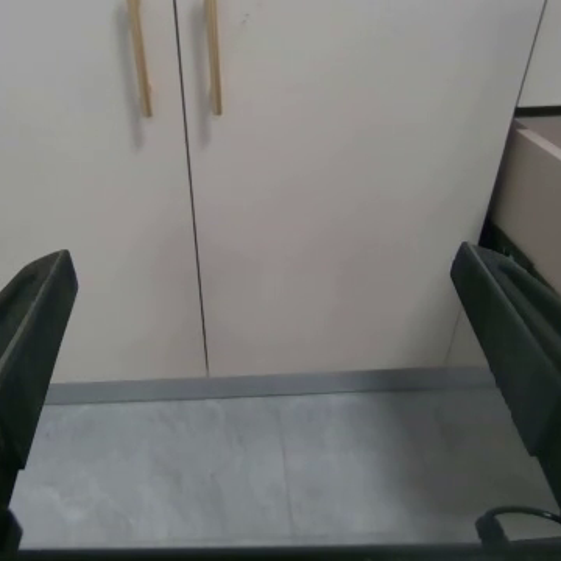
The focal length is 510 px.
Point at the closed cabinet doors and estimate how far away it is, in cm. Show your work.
Position in the image: (198, 186)
Endpoints: (192, 188), (490, 188)
Apparent span = 490 - 192 = 298 px
Physical span ~ 40.0 cm
Depth = focal length * physical span / apparent span = 510 * 40.0 / 298 = 68.5 cm
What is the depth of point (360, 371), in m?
0.878
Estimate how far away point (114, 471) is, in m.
0.854
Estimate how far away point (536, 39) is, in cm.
56.9
